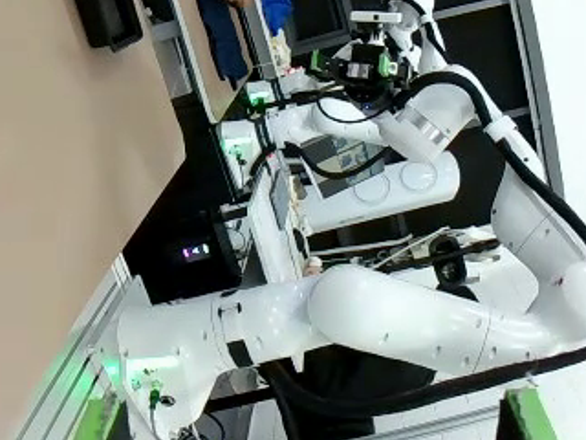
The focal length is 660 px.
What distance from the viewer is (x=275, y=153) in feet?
7.375

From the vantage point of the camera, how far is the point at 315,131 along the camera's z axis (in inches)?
77.91

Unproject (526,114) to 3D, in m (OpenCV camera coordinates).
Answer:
(1.762, -0.800, 4.765)

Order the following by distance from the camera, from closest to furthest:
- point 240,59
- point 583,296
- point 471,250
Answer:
point 583,296 < point 471,250 < point 240,59

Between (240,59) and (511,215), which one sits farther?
(240,59)

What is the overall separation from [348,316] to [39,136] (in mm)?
450

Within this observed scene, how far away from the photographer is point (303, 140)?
78.91 inches

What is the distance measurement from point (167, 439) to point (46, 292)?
50.2 centimetres

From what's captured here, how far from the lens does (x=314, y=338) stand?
2.985 feet

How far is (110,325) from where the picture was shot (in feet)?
2.983

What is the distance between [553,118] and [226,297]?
4.151m

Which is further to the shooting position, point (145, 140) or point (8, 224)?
point (145, 140)

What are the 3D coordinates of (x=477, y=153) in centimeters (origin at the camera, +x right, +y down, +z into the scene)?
(140.5, -51.3, 492.5)

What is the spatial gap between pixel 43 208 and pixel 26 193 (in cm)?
2.6

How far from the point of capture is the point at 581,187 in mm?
4642

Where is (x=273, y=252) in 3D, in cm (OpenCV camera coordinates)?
(-6.5, 10.8, 223.6)

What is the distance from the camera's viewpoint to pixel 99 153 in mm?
692

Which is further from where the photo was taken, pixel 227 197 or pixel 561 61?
pixel 561 61

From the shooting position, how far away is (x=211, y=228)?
2380 mm

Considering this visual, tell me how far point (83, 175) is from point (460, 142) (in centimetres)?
455.0

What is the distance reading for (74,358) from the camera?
795 millimetres

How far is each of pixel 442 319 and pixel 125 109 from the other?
0.483 meters

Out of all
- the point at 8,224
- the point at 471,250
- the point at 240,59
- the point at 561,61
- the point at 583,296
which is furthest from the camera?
the point at 561,61
